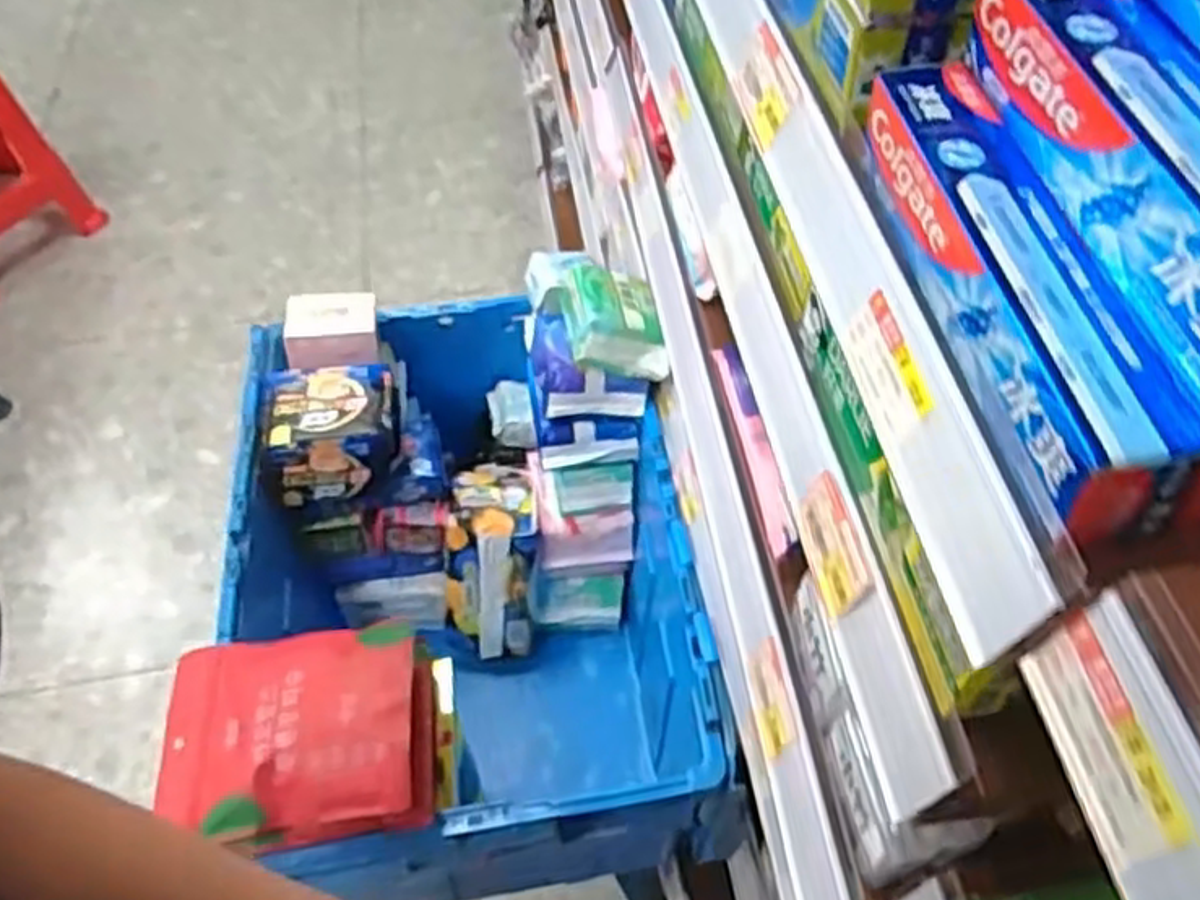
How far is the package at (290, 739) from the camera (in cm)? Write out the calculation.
Edge pixels: (161, 743), (428, 743)
True size ≈ 20.7 cm
Size in pixels = 428 - 161 = 267 px
Focal length ≈ 1050 px
Distance = focal length × true size / size in pixels = 1050 × 20.7 / 267 = 81.4 cm
